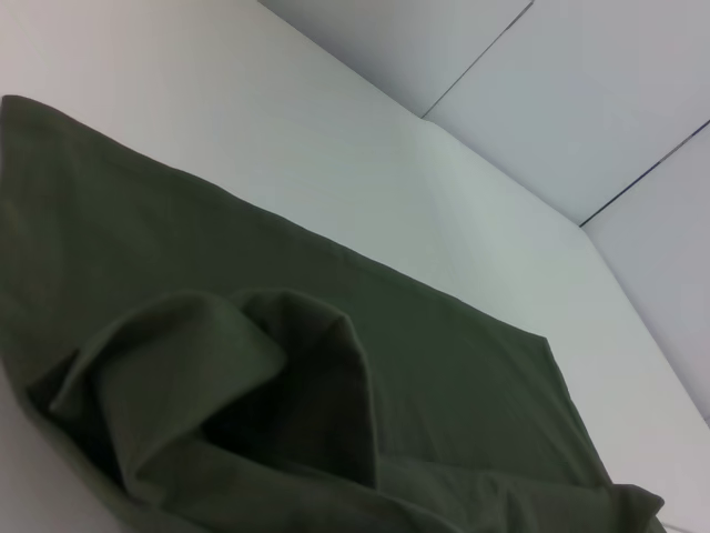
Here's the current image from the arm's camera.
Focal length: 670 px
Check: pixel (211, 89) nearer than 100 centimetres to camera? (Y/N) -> Y.
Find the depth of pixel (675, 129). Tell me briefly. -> It's about 103.0 centimetres away.
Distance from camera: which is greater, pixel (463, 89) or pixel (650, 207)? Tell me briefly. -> Pixel (650, 207) lies farther out.
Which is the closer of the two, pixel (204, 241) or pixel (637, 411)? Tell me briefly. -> It's pixel (204, 241).
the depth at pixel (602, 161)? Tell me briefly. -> Estimated at 105.3 centimetres.
